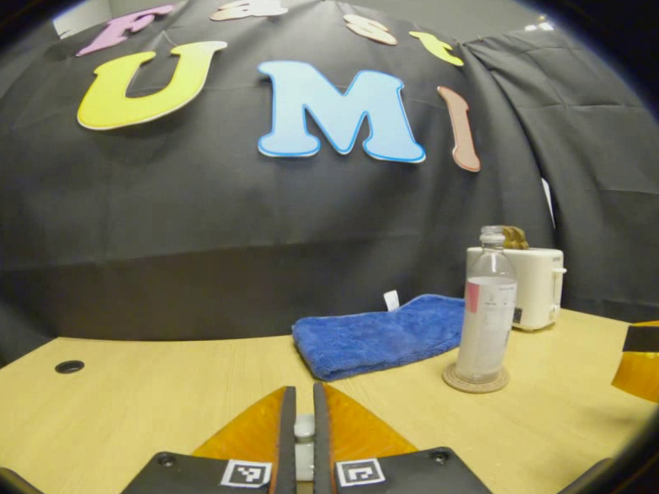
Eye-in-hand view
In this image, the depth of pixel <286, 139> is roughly 49.4 centimeters.
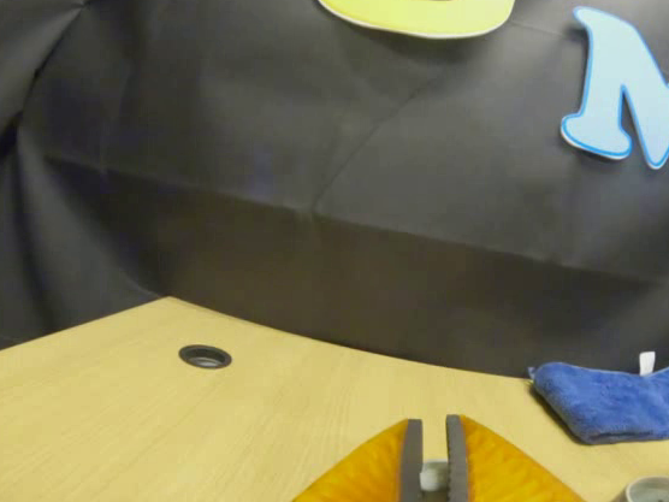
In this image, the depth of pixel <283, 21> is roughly 46.4 centimeters.
